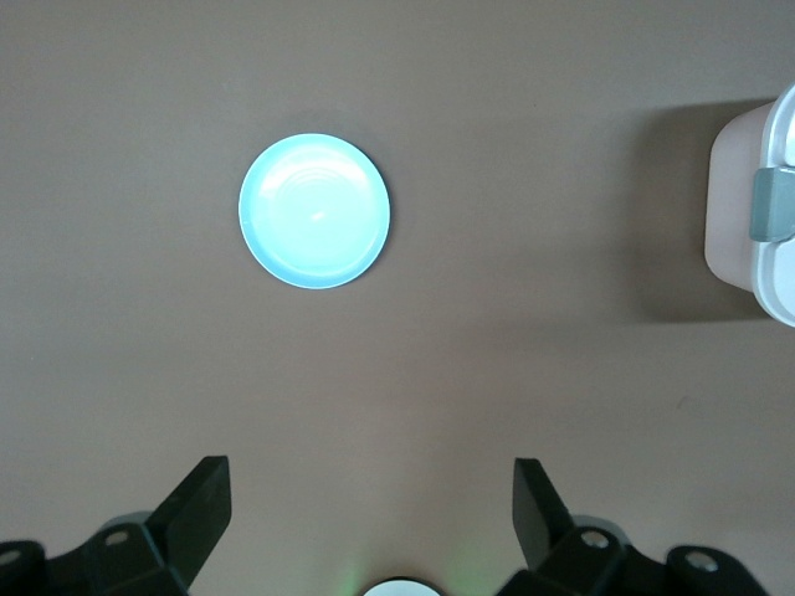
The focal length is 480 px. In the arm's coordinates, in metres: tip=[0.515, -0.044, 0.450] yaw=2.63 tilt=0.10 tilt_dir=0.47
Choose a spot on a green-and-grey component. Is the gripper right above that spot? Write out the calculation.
Green-and-grey component: pixel (774, 183)
Where the gripper would land: (414, 290)
Error right in the picture ≈ 0.320 m
Error up in the picture ≈ 0.117 m
Picture right, in the arm's axes = (cos(yaw), sin(yaw)) = (cos(2.63), sin(2.63)) = (-0.872, 0.490)
Picture up, in the arm's axes = (-sin(yaw), cos(yaw)) = (-0.490, -0.872)
Move = error right · picture right + error up · picture up = 0.320 · (-0.872, 0.490) + 0.117 · (-0.490, -0.872) = (-0.336, 0.055) m
New position = tip + move = (0.515, -0.044) + (-0.336, 0.055) = (0.179, 0.011) m
Length of the move = √((-0.336)² + 0.055²) = 0.340 m
Lined up (within 0.02 m)? 0.340 ≥ 0.02, so no
